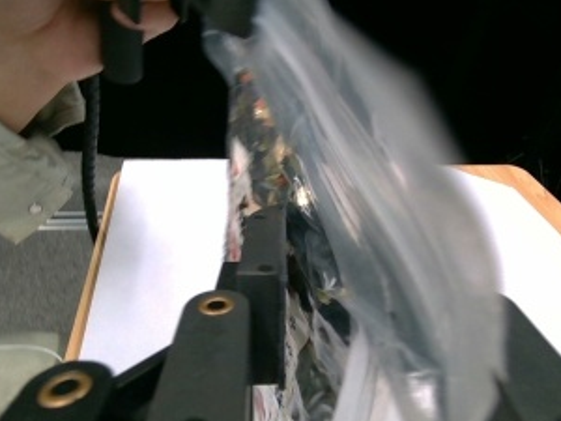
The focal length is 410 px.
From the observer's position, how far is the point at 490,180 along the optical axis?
1.858 ft

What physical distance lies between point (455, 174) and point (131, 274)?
1.379 feet

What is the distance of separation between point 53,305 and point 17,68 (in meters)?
1.05

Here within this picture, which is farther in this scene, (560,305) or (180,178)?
(180,178)

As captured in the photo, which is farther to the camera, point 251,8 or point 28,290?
point 28,290

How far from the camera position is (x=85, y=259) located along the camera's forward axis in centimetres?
124.7

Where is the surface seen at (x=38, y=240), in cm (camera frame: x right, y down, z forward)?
(-75.8, 9.4, 128.5)

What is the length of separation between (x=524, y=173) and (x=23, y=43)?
2.078ft

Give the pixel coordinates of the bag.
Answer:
[341,189]

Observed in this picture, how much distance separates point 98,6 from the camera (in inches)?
9.16

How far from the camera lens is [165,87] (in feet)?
2.84

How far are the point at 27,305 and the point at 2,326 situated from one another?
0.237 feet

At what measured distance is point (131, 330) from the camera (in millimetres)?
319

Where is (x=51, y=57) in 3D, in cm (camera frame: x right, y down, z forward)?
(-13.6, -9.1, 24.2)

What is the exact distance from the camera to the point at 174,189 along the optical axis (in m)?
0.46

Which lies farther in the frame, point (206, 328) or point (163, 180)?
point (163, 180)

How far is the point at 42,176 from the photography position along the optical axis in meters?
0.30

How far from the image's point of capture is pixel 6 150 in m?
0.28
